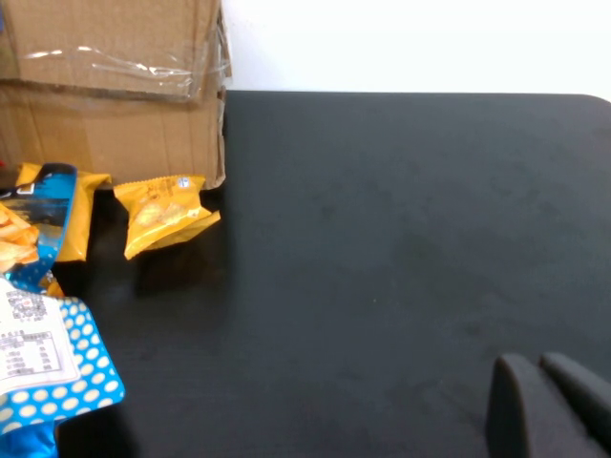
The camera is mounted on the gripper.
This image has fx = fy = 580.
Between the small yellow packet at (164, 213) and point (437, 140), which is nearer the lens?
The small yellow packet at (164, 213).

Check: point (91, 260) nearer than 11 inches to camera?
No.

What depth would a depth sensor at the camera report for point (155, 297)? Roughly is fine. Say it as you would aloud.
Sixteen inches.

